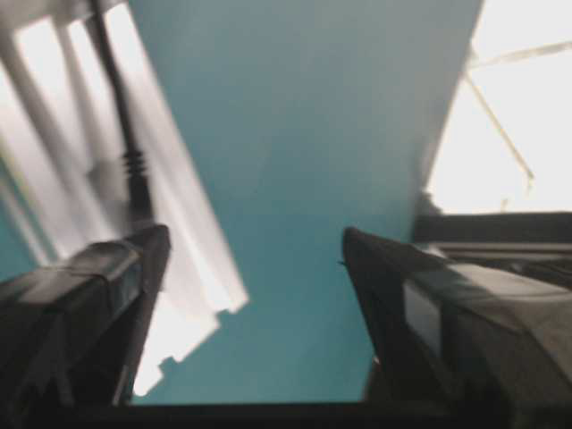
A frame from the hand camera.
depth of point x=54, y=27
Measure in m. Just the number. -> 0.181
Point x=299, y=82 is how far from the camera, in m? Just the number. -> 0.298
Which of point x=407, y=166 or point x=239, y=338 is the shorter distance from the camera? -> point x=239, y=338
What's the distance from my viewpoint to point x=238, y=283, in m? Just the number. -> 0.239
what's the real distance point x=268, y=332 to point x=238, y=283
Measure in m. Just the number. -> 0.054
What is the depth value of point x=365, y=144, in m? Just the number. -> 0.338
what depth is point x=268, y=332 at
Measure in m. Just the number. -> 0.282
